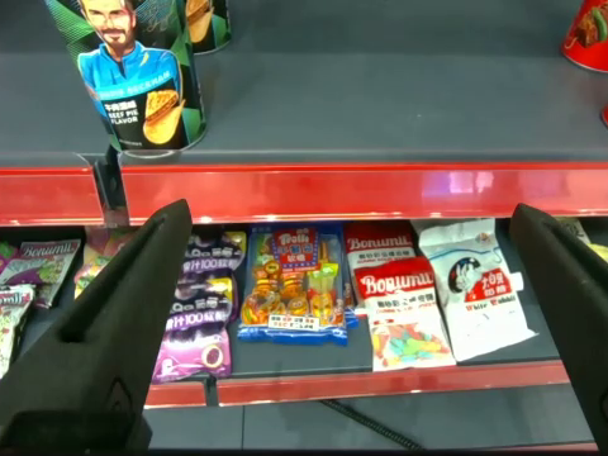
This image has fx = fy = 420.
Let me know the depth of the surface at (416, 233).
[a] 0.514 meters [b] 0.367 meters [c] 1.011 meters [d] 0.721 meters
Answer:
d
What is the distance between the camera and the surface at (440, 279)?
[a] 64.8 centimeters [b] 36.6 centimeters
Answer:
a
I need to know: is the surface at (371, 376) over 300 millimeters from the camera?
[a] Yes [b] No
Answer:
a
